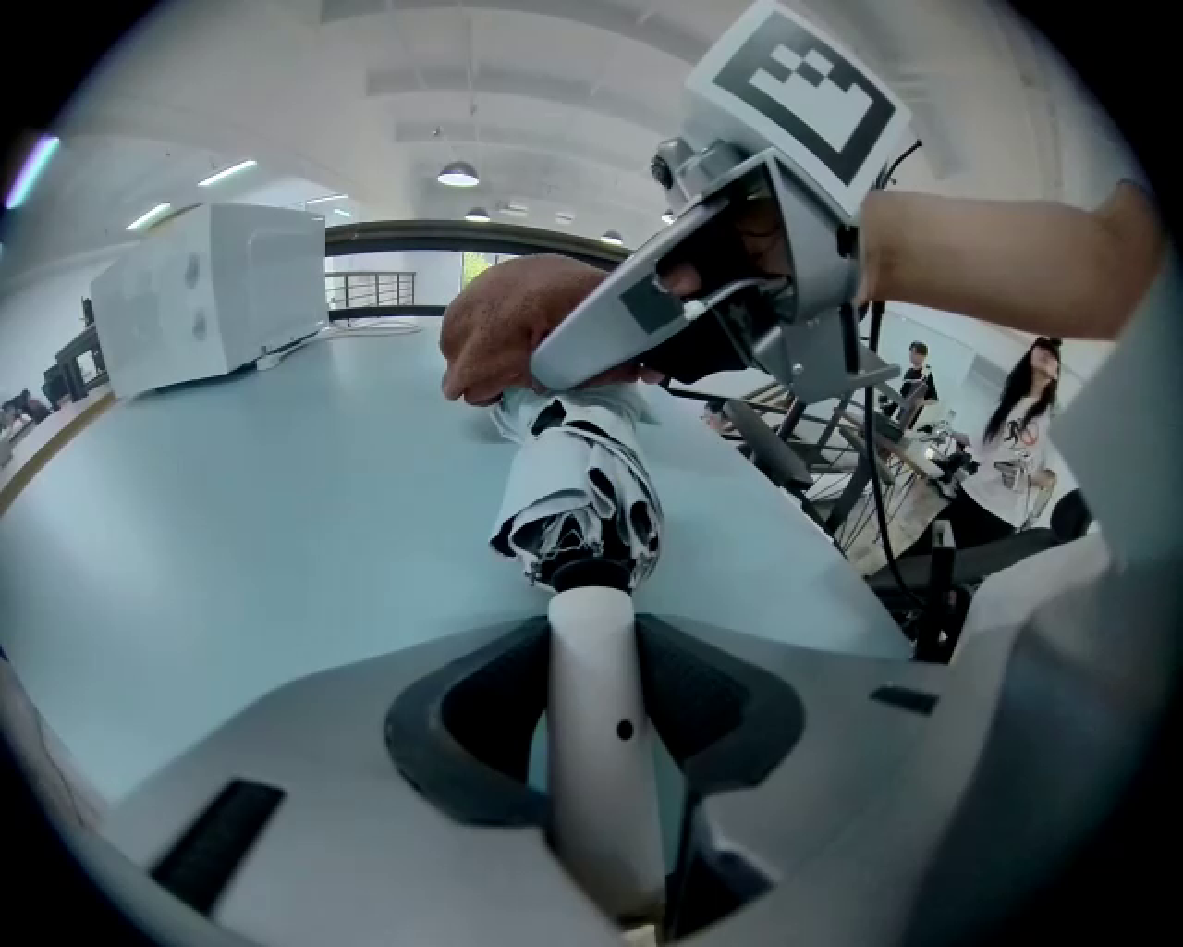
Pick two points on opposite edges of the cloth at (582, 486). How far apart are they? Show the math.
Real size: about 5.8 cm
Endpoints: (507, 486), (651, 486)
Size in the image = 651 - 507 = 144 px
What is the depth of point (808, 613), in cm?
13.1
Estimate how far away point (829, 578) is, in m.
0.157
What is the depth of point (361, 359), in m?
0.335
